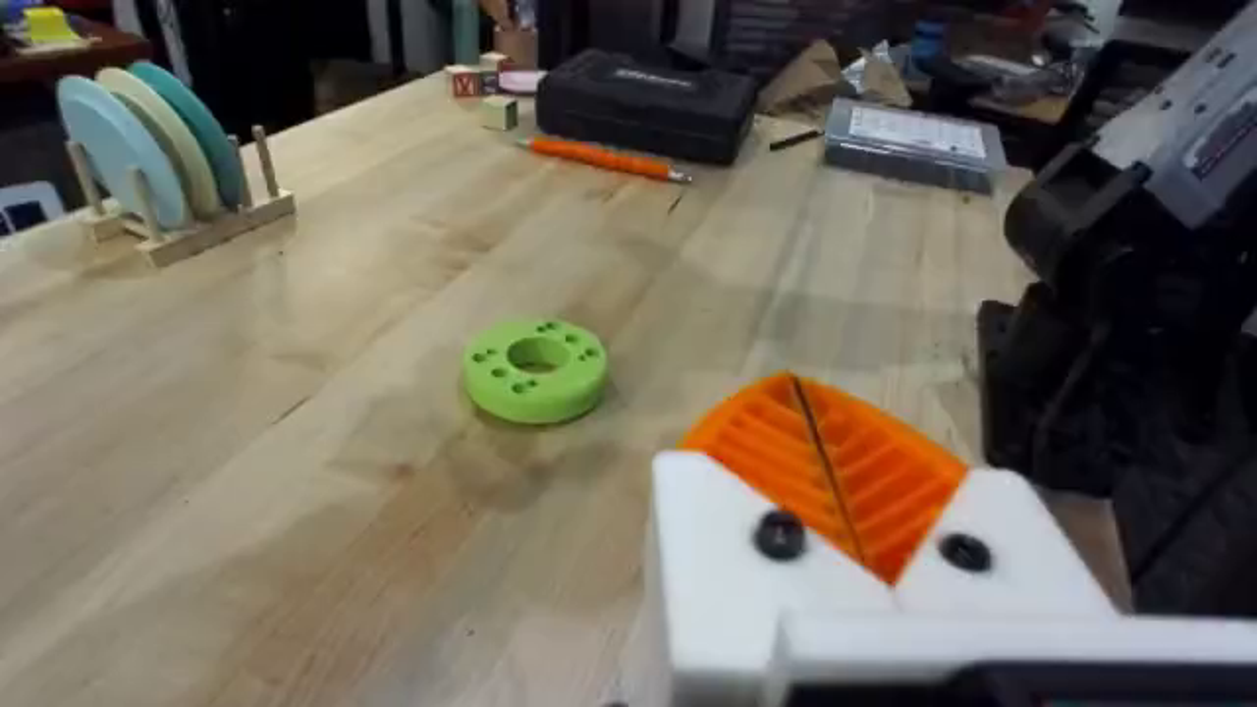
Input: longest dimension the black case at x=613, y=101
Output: 0.235 m.
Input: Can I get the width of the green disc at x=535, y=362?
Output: 0.085 m.
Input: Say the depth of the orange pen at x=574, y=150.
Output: 0.758 m.
